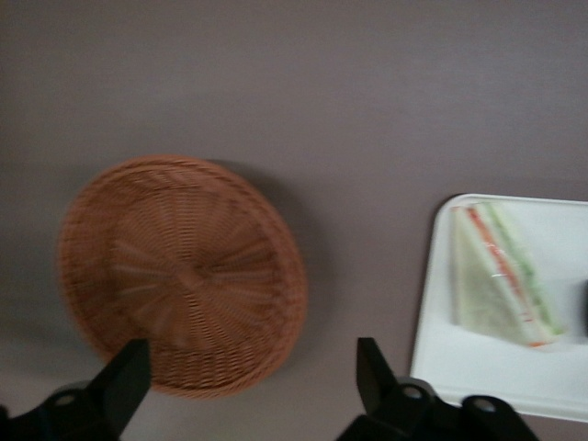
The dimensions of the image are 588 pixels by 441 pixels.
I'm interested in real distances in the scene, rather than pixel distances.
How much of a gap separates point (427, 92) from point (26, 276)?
564mm

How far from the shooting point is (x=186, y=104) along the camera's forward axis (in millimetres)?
401

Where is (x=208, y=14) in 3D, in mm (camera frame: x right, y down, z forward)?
(-93, -224, 375)

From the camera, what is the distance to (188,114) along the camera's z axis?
40.4 cm

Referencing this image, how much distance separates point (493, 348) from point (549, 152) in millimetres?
232

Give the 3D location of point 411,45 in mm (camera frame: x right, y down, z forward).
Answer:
(116, -181, 357)

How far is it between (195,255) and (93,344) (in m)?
0.168

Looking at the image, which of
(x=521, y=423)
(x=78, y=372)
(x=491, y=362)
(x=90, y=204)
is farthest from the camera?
(x=78, y=372)

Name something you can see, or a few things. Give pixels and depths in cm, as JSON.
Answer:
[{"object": "sandwich", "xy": [501, 277], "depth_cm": 40.1}]

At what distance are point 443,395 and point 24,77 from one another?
638mm

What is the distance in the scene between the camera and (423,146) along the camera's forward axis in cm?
38.0

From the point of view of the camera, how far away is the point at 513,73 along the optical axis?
13.83 inches

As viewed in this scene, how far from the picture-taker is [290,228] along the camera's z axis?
42.0 centimetres

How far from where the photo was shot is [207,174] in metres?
0.361

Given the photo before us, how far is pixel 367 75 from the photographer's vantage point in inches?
14.54

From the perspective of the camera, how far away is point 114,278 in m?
0.454

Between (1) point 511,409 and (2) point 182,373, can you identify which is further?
(2) point 182,373

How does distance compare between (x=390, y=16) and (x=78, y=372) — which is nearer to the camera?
(x=390, y=16)
